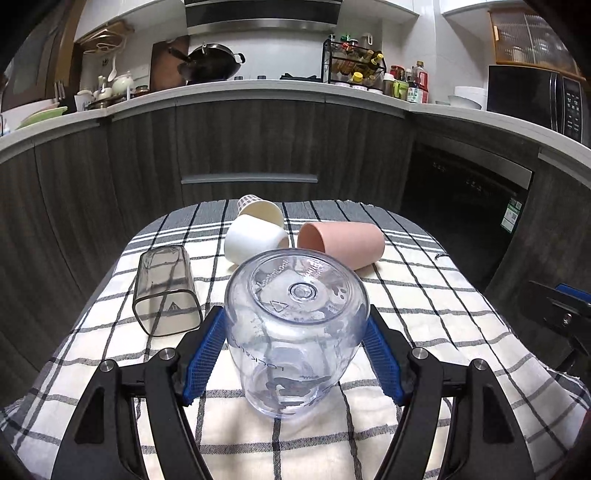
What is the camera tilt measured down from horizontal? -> 30 deg
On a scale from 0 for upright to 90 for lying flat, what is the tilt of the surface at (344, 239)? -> 48 deg
